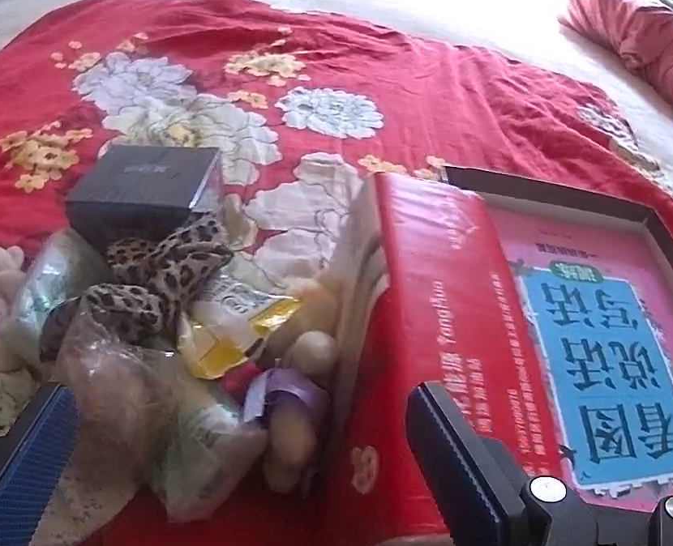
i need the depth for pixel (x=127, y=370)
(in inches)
6.5 in

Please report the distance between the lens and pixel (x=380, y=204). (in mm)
227 mm

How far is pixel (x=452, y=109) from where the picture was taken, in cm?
51.8 cm

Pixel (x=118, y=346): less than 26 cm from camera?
yep

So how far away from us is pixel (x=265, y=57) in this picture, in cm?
54.2 cm

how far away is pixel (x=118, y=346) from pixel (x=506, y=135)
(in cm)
45.3 cm

